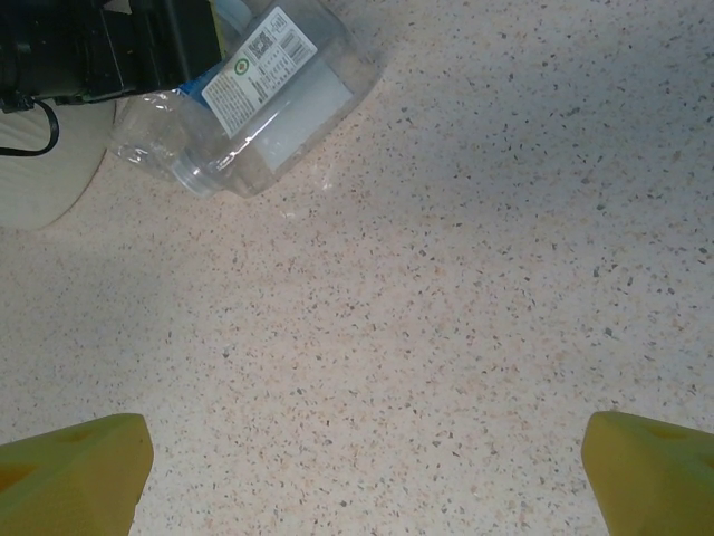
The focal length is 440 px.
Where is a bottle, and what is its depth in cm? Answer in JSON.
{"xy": [296, 75], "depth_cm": 28.6}
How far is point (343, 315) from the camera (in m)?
0.291
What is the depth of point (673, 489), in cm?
6.9
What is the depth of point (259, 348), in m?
0.316
